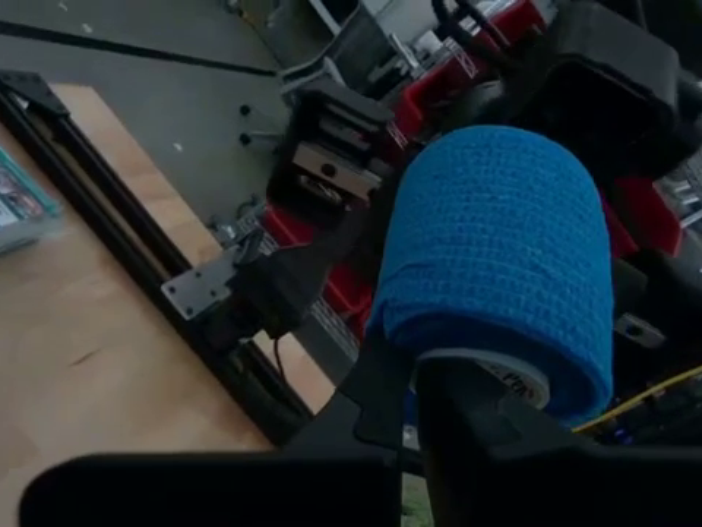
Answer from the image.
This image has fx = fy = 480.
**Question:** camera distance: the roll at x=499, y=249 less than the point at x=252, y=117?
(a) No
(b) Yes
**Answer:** (b)

